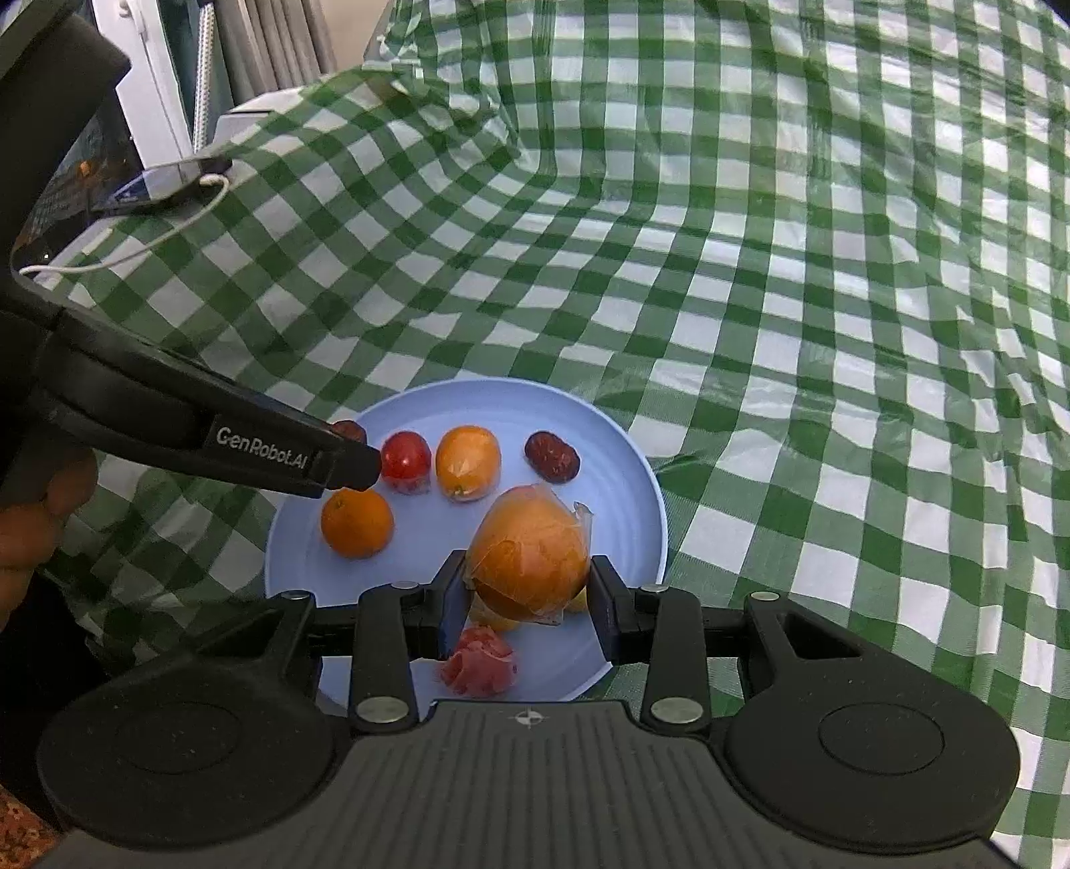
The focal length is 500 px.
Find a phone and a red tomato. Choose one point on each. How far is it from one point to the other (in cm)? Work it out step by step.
Phone: pixel (161, 188), depth ≈ 27.3 cm
Red tomato: pixel (406, 454), depth ≈ 26.6 cm
Offset across the image ≈ 30.7 cm
Depth offset = 27.3 - 26.6 = 0.7 cm
Distance = sqrt(offset across the image^2 + depth offset^2) = sqrt(30.7^2 + 0.7^2) = 30.7 cm
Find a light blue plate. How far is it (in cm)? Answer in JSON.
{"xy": [559, 662], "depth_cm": 20.0}
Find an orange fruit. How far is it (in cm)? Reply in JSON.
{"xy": [354, 520], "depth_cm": 23.6}
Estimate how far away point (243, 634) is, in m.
0.073
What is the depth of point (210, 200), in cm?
29.8
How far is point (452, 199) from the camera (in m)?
0.466
